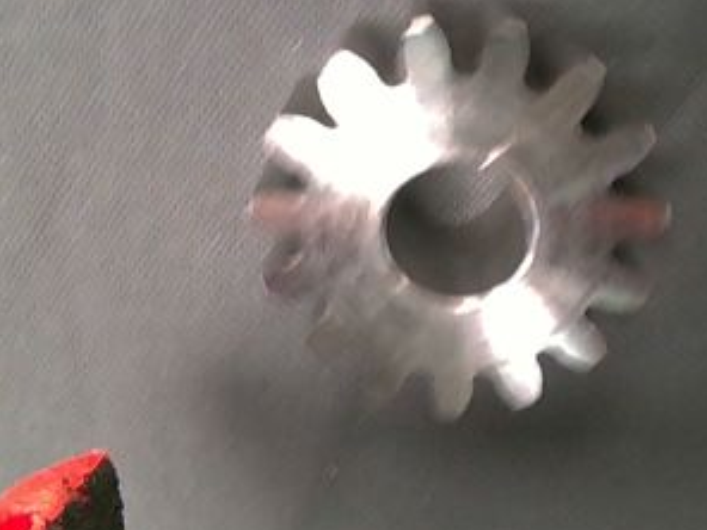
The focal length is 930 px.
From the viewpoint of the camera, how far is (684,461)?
12.7 centimetres

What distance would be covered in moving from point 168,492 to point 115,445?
0.034ft

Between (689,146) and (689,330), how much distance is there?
2.5 cm

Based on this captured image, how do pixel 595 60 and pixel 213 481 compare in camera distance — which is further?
pixel 213 481

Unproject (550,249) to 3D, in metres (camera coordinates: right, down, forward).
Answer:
(0.022, -0.002, 0.103)

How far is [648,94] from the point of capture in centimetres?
10.8

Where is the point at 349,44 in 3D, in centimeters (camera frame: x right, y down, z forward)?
(0.0, -2.6, 10.8)

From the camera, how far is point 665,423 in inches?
4.91

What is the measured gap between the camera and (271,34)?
0.357ft

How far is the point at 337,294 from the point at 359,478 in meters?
0.04

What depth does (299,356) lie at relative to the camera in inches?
4.87

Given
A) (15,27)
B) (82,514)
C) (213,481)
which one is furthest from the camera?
(213,481)

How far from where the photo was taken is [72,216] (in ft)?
0.39

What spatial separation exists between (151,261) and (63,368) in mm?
21

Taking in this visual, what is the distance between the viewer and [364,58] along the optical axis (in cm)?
10.8

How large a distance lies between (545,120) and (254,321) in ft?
0.15

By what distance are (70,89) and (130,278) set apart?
2.5 centimetres

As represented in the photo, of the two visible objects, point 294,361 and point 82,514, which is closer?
point 82,514

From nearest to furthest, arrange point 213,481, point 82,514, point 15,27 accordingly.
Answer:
1. point 82,514
2. point 15,27
3. point 213,481

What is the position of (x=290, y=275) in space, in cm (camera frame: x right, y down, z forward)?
(-0.7, 0.1, 11.2)

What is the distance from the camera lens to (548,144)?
0.10 meters

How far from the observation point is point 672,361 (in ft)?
0.40

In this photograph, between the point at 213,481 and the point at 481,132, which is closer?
the point at 481,132
